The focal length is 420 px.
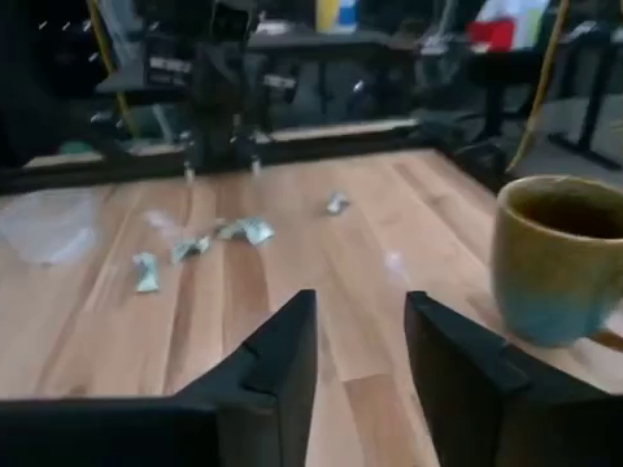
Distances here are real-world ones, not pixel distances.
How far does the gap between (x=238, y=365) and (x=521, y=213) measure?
32.0cm

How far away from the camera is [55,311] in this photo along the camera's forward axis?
405mm

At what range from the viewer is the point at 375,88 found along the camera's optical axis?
302.2 centimetres

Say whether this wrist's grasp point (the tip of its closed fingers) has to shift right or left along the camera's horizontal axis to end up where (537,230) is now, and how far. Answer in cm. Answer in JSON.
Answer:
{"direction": "right", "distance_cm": 13.2}

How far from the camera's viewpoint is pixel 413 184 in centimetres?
61.1

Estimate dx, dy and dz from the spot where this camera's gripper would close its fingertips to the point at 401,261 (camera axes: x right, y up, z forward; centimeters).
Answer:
(8.1, -1.0, 33.3)

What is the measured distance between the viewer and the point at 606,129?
10.684 ft

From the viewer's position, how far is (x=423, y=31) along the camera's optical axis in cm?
253.2

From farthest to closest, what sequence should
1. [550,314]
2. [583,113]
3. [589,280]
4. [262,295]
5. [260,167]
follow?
[583,113] → [260,167] → [262,295] → [550,314] → [589,280]

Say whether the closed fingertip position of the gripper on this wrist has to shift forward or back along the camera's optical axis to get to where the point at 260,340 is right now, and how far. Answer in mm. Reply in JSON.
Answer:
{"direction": "back", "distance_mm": 31}

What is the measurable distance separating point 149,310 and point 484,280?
0.321 metres

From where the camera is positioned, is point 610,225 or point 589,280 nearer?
point 589,280

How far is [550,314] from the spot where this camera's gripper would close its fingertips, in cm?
24.7

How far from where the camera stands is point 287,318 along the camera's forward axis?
0.089 meters

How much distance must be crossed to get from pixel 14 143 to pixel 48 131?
6.5 centimetres

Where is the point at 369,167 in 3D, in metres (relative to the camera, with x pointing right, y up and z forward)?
(0.094, 0.106, 0.679)

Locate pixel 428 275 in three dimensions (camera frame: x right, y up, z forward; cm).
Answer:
(11.7, -4.2, 41.5)

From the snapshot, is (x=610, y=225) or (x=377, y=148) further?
(x=377, y=148)

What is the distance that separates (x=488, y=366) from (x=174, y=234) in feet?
1.639

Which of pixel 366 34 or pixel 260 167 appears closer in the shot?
pixel 260 167

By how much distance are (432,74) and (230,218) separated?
106.12 inches

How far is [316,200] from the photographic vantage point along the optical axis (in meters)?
0.587

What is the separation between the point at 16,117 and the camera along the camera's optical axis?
26.46 inches

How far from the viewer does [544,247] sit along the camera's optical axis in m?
0.269

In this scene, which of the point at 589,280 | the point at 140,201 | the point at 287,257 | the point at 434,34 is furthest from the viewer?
the point at 434,34

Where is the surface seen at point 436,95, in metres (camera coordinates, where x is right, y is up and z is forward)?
(0.881, 0.970, 2.929)

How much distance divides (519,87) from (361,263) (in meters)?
2.636
